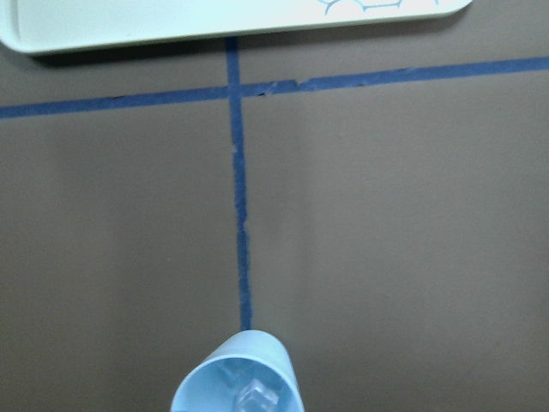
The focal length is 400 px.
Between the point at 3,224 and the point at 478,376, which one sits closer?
the point at 478,376

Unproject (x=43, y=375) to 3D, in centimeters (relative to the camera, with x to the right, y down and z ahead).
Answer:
(-18.8, 13.8, 31.9)

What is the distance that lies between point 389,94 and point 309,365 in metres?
0.217

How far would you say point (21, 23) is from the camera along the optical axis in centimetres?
31.9

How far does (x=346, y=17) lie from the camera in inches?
11.92

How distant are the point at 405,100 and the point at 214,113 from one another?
0.148 m

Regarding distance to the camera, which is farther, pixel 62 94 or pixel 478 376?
pixel 62 94

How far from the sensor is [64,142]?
12.58 inches

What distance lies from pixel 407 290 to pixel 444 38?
19.4 cm

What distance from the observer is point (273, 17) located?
0.307 m

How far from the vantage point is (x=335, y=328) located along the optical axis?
1.003 feet

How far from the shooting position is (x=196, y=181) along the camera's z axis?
31.3 centimetres

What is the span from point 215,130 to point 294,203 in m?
0.085

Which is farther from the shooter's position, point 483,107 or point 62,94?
point 62,94

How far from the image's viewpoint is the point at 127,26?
0.314 meters

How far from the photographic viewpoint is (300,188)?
308 millimetres

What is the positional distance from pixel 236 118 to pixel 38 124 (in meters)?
0.162

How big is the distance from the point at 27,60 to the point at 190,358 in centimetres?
27.4

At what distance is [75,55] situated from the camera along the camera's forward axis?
0.320m

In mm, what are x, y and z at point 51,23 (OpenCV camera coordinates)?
(-181, -146, 318)

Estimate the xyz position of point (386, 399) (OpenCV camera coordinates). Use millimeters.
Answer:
(85, 149, 303)
